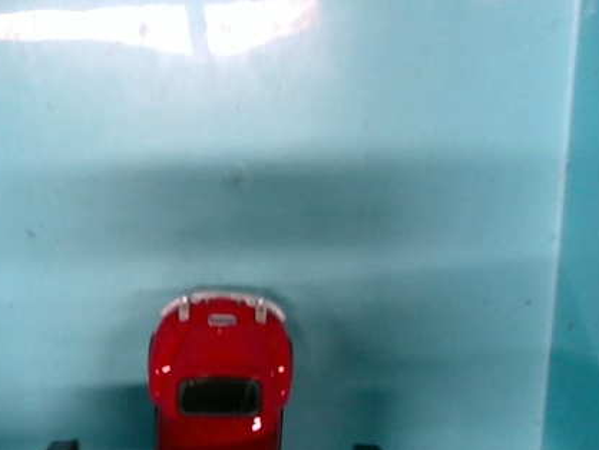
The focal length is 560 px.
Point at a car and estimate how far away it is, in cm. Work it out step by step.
Location: (219, 347)
Edges: (155, 437), (281, 437)
Apparent size = 281 − 155 = 126 px
True size ≈ 4.0 cm
Depth = focal length × true size / apparent size = 560 × 4.0 / 126 = 17.8 cm
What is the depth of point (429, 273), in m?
0.196
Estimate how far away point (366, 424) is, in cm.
21.0
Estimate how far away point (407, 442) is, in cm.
21.3
